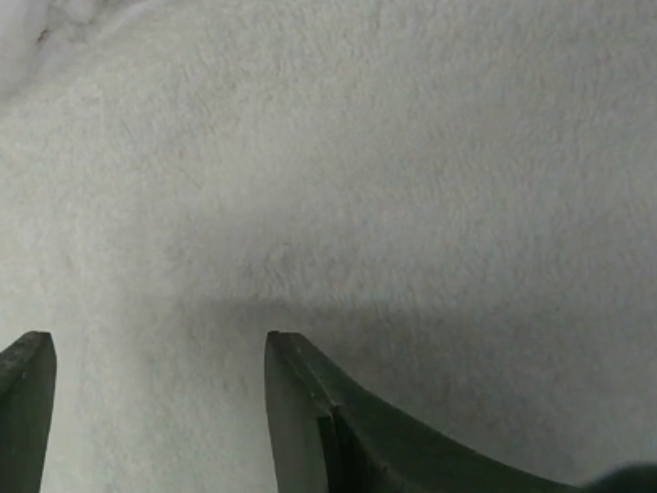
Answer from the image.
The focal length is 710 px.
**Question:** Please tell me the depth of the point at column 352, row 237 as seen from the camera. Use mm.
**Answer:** 148 mm or so.

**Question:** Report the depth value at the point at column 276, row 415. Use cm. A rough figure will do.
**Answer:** Estimated at 13 cm.

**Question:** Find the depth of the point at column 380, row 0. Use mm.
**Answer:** 138 mm, roughly.

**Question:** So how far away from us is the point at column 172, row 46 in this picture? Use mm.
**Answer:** Close to 163 mm.

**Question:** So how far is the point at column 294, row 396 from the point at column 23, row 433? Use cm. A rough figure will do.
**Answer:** About 5 cm.

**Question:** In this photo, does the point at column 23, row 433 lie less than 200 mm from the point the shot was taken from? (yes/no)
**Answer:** yes

